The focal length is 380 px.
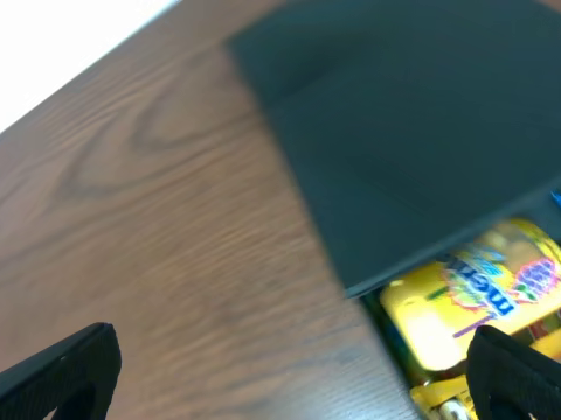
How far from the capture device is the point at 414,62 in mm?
266

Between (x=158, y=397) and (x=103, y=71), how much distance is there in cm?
30.2

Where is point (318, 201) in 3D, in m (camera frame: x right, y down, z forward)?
(0.024, -0.006, 0.243)

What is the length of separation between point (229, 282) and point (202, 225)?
0.175 feet

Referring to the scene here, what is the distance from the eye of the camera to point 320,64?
0.308m

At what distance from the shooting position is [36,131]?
38.3cm

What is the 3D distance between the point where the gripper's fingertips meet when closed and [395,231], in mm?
132

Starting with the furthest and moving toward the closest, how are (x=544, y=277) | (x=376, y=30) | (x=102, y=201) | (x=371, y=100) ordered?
(x=102, y=201) → (x=376, y=30) → (x=371, y=100) → (x=544, y=277)

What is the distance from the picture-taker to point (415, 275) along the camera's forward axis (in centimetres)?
21.0

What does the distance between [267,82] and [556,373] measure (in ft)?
0.967

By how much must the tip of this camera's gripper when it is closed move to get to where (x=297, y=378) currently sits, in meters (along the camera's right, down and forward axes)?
(0.012, 0.094, 0.191)

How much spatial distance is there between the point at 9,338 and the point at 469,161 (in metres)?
0.420

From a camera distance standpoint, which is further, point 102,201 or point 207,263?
point 102,201

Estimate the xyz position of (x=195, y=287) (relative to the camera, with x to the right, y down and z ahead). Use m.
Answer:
(-0.070, 0.064, 0.317)

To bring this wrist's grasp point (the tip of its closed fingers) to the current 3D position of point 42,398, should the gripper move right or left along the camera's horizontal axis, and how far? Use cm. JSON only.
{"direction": "left", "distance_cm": 4.5}

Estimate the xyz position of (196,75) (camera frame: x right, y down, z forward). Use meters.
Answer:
(-0.074, -0.120, 0.340)

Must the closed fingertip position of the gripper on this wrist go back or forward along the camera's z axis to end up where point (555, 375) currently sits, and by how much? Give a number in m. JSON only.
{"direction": "back", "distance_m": 0.029}

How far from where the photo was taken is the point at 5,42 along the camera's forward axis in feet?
1.057

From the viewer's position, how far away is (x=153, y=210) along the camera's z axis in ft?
1.102

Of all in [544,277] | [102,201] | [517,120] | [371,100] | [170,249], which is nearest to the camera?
[544,277]

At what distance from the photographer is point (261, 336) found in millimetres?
297

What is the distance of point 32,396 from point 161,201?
0.278m

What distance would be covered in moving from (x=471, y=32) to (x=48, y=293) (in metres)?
0.413

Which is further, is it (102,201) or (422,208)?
(102,201)

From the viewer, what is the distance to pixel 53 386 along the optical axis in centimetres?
7.2

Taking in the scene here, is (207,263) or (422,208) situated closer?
(422,208)

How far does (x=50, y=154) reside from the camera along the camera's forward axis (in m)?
0.374
